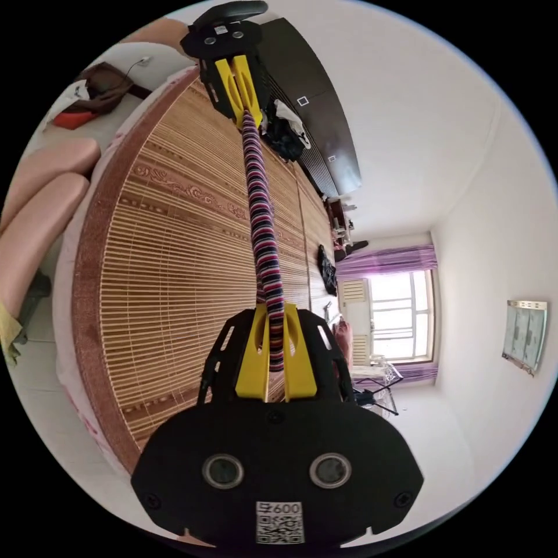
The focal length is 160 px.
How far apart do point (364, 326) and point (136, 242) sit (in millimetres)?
6642

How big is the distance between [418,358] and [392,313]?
2.198m

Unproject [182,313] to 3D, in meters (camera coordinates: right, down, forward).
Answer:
(-0.353, 0.101, 0.541)

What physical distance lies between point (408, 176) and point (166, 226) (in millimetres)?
3946

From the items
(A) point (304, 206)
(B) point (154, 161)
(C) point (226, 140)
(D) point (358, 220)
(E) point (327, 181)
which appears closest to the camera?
(B) point (154, 161)

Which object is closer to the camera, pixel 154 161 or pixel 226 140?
pixel 154 161

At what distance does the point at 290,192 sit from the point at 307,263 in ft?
2.421

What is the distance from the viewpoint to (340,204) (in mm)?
3257

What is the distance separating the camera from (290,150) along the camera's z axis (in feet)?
4.198

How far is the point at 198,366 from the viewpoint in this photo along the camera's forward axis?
0.556 m

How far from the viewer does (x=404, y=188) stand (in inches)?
102.12

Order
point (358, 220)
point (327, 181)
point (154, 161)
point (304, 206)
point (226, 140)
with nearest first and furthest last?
point (154, 161) → point (226, 140) → point (304, 206) → point (327, 181) → point (358, 220)

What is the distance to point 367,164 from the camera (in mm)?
2180

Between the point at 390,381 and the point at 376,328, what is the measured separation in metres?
2.487

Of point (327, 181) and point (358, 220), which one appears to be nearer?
point (327, 181)

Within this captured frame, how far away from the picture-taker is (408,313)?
198.99 inches

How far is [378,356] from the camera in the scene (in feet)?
17.044

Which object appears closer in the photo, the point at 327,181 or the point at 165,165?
the point at 165,165

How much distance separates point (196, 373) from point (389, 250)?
6.583 meters

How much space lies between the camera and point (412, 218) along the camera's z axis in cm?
378.5

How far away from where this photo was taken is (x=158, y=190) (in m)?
0.464

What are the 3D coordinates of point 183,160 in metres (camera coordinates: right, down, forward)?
(-0.438, -0.569, 0.549)

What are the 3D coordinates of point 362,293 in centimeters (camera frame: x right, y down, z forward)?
(314.6, 32.2, 578.4)
